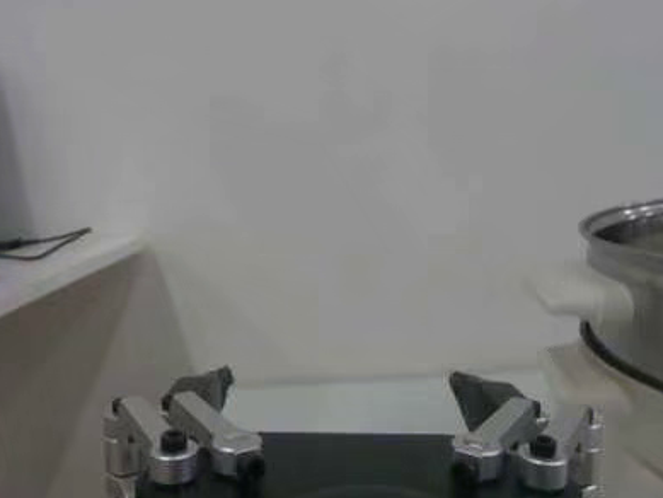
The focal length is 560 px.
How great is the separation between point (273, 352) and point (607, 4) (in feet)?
1.837

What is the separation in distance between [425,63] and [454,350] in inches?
13.48

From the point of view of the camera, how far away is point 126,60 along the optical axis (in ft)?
2.268

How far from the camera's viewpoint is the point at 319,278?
2.292 ft

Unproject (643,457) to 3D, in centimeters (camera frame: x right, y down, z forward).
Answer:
(17.8, 11.9, 32.3)

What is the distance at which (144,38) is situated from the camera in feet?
2.245

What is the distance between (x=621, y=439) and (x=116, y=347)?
62.0 cm

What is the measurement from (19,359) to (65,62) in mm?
408

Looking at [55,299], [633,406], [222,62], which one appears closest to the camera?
[633,406]

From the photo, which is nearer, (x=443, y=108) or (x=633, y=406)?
(x=633, y=406)

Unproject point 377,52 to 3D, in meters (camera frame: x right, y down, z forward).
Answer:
(0.053, -0.229, 0.650)

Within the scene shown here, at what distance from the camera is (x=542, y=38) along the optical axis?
625mm

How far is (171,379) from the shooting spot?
0.747m

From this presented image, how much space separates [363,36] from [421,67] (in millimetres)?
76

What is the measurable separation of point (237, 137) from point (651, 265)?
50.6 centimetres

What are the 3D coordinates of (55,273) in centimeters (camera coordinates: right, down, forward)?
(-27.5, 2.5, 55.0)

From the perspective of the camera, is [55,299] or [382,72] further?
[55,299]

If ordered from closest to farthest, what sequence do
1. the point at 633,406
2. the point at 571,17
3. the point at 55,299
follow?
the point at 633,406
the point at 571,17
the point at 55,299

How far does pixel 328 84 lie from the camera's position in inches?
26.09

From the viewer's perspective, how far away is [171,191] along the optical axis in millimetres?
708

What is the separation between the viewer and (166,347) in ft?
2.427

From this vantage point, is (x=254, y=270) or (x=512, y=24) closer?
(x=512, y=24)

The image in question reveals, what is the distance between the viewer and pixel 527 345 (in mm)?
678
